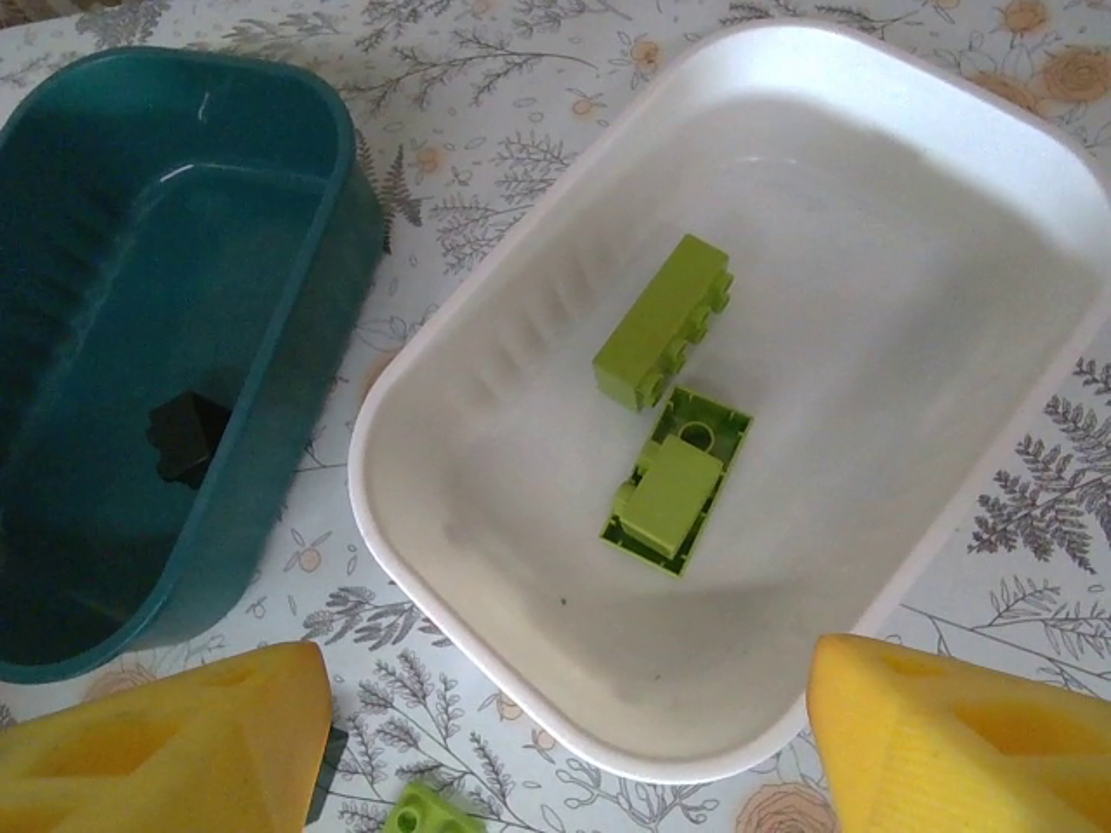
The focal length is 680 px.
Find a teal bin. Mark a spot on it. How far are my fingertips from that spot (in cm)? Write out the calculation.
Where the fingertips would meet: at (569, 674), depth ≈ 9.3 cm
Teal bin: at (191, 217), depth ≈ 33.5 cm
Ahead = object depth - fingertip depth = 33.5 - 9.3 = 24.2 cm
Right of the fingertips ≈ -18.5 cm
Down from the fingertips ≈ -13.4 cm
Straight-line distance = √(ahead² + right² + down²) = √(24.2² + (-18.5)² + (-13.4)²) = 33.3 cm
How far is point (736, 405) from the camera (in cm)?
26.8
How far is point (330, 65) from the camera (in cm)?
35.7
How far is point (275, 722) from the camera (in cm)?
7.8
